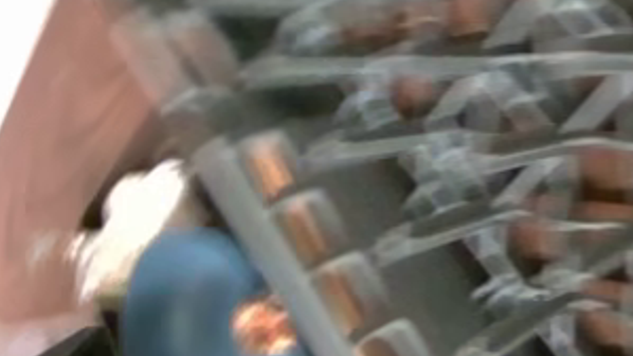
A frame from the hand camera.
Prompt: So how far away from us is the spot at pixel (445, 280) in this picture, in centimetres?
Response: In this image, the depth of the spot at pixel (445, 280) is roughly 35.0 cm.

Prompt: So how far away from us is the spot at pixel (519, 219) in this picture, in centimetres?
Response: In this image, the depth of the spot at pixel (519, 219) is roughly 33.3 cm.

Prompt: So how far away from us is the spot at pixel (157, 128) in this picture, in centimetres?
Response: In this image, the depth of the spot at pixel (157, 128) is roughly 56.1 cm.

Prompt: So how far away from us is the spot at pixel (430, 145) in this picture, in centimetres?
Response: In this image, the depth of the spot at pixel (430, 145) is roughly 35.6 cm.

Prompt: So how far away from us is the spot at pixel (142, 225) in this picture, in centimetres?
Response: In this image, the depth of the spot at pixel (142, 225) is roughly 56.3 cm.

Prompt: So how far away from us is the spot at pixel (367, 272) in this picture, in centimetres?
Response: In this image, the depth of the spot at pixel (367, 272) is roughly 33.3 cm.

